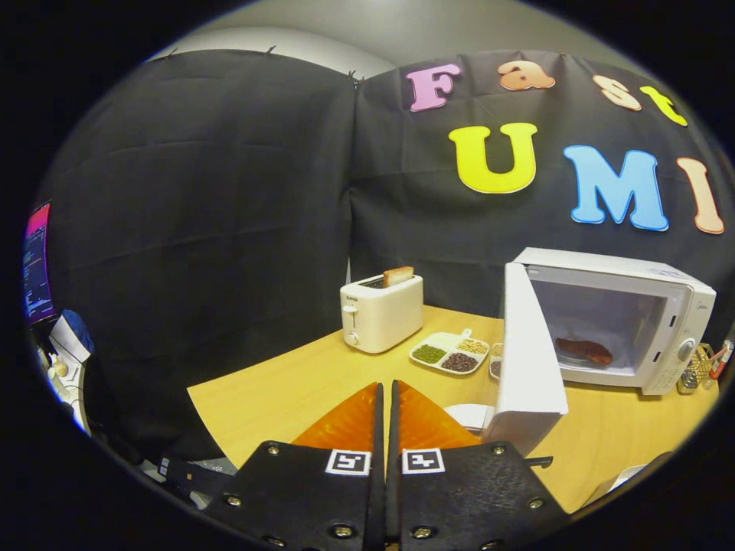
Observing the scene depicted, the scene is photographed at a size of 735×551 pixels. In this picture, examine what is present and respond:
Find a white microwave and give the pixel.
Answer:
(648, 295)

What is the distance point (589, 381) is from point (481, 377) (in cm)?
21.7

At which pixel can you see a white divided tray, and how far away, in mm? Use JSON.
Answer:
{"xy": [450, 353], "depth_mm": 490}

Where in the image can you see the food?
(584,350)

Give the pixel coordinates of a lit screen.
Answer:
(37,264)

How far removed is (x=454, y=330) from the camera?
25.15 inches

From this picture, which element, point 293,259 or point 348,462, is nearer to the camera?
point 348,462

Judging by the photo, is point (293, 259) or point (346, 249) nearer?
point (293, 259)

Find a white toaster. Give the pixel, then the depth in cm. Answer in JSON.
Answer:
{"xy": [380, 314], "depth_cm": 51.4}

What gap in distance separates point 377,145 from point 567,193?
2.553 ft

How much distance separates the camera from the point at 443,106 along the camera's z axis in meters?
0.75

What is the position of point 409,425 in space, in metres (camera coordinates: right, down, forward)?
(0.017, 0.076, 0.091)

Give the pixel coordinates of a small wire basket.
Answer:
(695, 367)

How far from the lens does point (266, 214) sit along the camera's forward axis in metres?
0.80

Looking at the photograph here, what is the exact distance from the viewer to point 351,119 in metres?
0.97

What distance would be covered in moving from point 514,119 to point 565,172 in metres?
0.29

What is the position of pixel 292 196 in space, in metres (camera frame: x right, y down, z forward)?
(-0.279, -0.335, 0.856)

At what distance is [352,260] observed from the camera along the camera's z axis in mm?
1115

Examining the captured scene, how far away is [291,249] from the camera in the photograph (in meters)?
0.89

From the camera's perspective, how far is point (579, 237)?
1.769 feet

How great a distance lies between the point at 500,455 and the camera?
5.3 cm

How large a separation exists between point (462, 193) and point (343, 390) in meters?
0.77

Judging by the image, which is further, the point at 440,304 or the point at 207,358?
the point at 440,304
